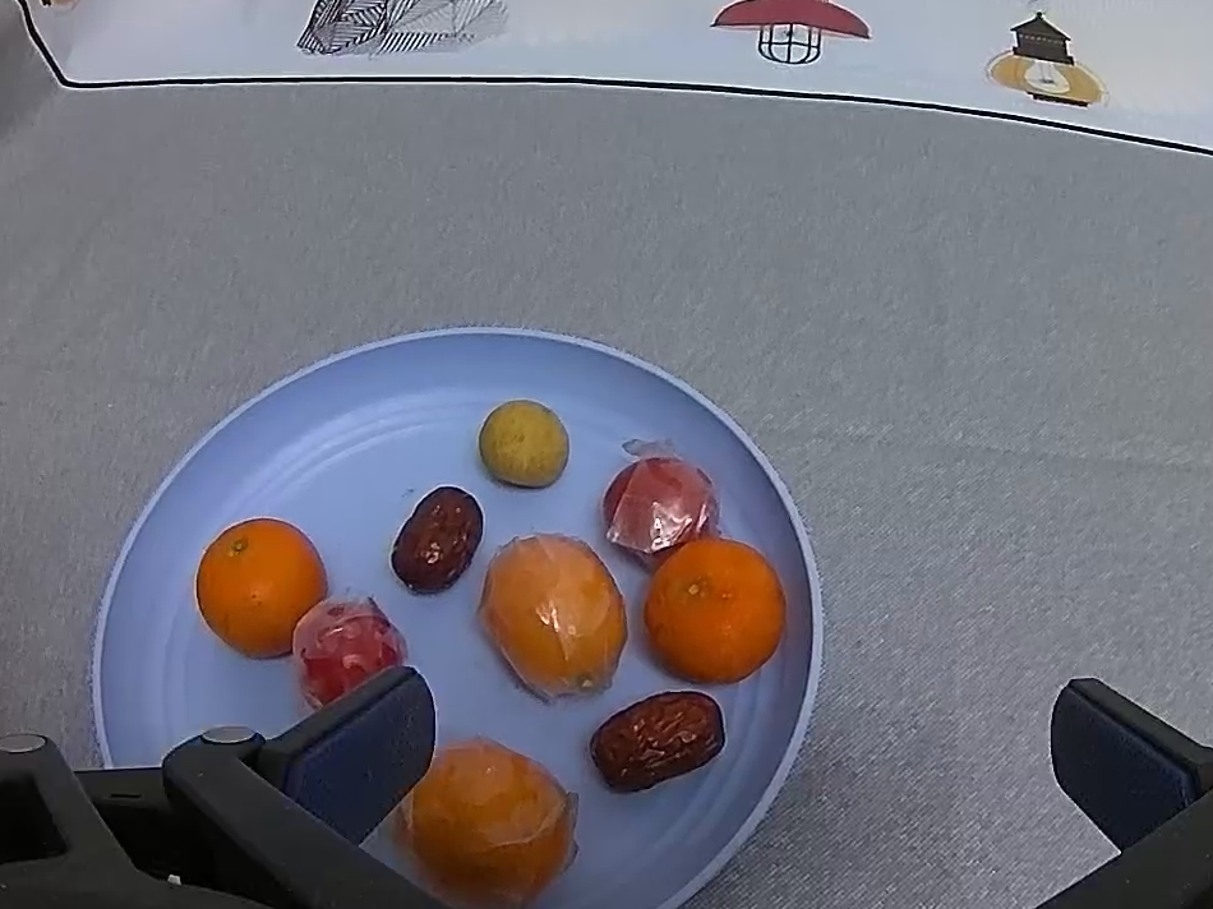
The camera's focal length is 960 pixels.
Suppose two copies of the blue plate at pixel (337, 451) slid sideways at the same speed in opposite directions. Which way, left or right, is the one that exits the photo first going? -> Left.
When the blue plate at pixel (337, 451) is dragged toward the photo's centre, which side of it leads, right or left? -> Right.
